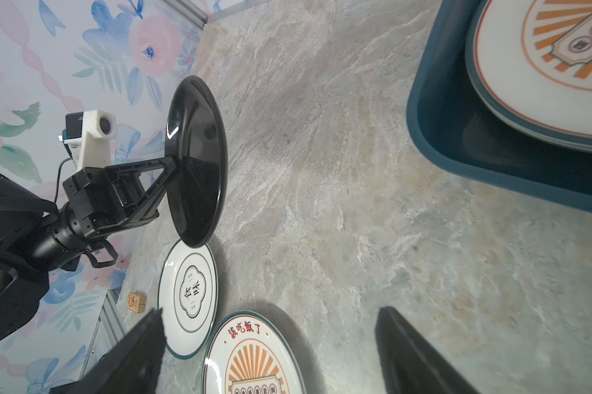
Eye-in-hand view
Input: Sideways adjustment for the black plate @ 196,142? No need to be exact.
Output: Left by 7 cm.
Input: The black plate @ 196,142: how far in front of the fingers, along the direction the hand points? No need to be exact.
Output: 19 cm.
Input: Is the gripper going to be short of the white printed mount @ 88,147 even after moving 10 cm in the direction it points?
Output: Yes.
Input: Is the white printed mount @ 88,147 left or right of the gripper, and by how much? No need to be exact.
Output: Left by 20 cm.
